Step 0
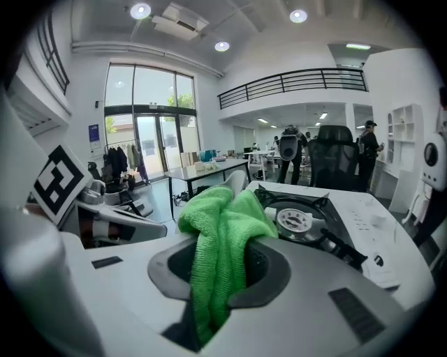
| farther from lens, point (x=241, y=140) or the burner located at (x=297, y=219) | point (x=241, y=140) |
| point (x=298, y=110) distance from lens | 3.01 m |
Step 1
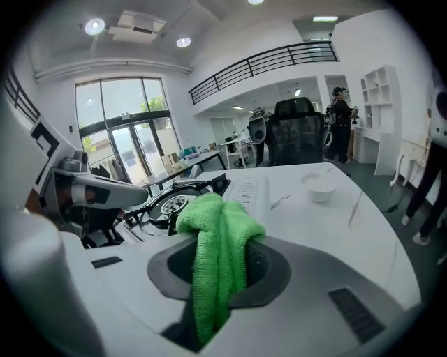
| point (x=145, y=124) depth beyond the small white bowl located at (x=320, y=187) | 2.94 m |
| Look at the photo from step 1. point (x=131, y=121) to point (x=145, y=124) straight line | 0.57 m |
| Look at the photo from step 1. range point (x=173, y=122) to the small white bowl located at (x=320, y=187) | 4.98 m |
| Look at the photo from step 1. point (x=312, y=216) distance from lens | 0.19 m |
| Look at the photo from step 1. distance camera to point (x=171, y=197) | 0.26 m |
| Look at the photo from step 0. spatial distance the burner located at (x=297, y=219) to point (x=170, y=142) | 4.31 m |
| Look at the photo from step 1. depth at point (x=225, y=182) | 0.27 m |
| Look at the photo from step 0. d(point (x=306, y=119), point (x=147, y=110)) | 6.14 m |
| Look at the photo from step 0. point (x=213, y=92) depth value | 4.17 m |
